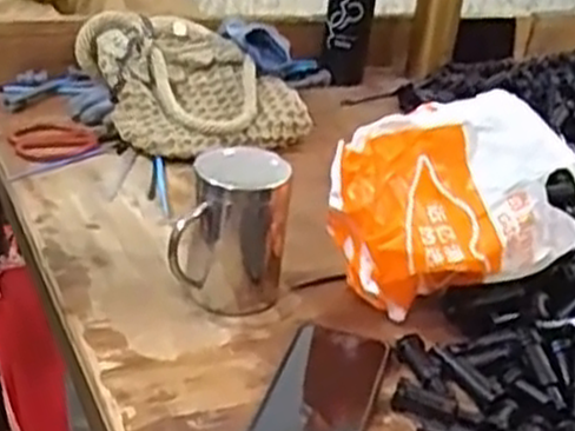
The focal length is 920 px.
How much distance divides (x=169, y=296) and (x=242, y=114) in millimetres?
310

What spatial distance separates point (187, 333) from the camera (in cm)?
71.8

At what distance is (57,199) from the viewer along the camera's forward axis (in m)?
0.882

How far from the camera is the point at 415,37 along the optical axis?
130.6 centimetres

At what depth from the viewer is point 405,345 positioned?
712mm

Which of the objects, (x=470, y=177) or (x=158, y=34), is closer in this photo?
(x=470, y=177)

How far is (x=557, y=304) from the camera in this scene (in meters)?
0.761

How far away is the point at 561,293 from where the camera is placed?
76.9 centimetres

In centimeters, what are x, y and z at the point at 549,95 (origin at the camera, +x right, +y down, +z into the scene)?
(31.0, -14.2, 111.3)

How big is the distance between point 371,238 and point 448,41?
0.664 meters

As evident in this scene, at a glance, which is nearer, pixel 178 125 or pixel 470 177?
pixel 470 177

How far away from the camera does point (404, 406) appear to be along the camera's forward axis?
66.3cm

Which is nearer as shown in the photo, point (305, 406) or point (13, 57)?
point (305, 406)

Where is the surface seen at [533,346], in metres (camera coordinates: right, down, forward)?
(0.181, 0.097, 0.693)

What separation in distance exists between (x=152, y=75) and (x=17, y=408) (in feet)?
1.555

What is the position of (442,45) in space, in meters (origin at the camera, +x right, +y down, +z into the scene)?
(0.213, -0.235, 1.290)

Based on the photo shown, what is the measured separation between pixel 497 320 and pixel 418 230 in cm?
11.4

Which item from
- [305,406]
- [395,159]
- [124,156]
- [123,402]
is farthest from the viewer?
[124,156]

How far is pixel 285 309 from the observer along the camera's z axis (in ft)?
2.509

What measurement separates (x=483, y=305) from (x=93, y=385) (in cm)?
32.2

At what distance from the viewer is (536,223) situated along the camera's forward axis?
72.2 centimetres

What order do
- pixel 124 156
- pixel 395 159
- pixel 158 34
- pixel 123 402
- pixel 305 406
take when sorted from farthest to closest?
1. pixel 158 34
2. pixel 124 156
3. pixel 305 406
4. pixel 395 159
5. pixel 123 402

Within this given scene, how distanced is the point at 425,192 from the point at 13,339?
24.76 inches
